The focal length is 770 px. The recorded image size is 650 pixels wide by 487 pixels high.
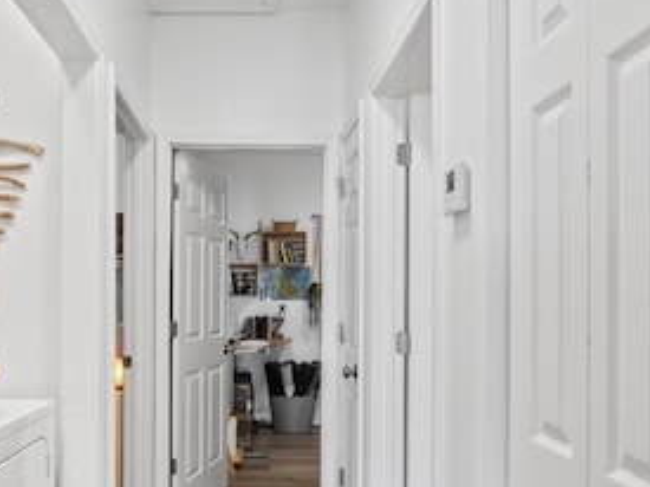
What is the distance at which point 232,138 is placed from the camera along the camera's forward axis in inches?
148

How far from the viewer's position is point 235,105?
3.77 m

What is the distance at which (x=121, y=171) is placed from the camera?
3596mm

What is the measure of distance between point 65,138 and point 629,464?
6.52ft

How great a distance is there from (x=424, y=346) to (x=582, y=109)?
1656 millimetres

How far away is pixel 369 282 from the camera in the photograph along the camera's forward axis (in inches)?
118

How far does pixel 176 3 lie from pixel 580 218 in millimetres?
2916

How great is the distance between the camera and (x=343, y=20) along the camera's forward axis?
12.6 feet

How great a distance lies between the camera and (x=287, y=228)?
693 centimetres

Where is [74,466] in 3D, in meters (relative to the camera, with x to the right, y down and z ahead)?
(-0.82, 0.73, 2.39)

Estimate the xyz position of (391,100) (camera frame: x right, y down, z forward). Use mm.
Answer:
(239, -535, 2990)

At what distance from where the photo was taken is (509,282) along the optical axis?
1515 millimetres

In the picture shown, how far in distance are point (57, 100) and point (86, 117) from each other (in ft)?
0.73

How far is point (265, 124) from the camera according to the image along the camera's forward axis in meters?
3.78

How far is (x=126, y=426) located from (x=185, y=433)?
15.0 inches

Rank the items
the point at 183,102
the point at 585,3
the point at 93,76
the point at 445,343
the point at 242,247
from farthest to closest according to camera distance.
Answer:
the point at 242,247, the point at 183,102, the point at 93,76, the point at 445,343, the point at 585,3

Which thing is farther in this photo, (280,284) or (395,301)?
(280,284)

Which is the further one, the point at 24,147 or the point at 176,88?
the point at 176,88

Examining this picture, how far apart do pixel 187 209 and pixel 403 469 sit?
1.81 m

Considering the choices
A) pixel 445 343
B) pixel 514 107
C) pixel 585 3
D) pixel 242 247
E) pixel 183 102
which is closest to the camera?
pixel 585 3

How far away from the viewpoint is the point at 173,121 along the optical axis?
3.74 m

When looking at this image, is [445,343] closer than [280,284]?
Yes

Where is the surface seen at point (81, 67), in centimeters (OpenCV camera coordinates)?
(-80, -57, 247)
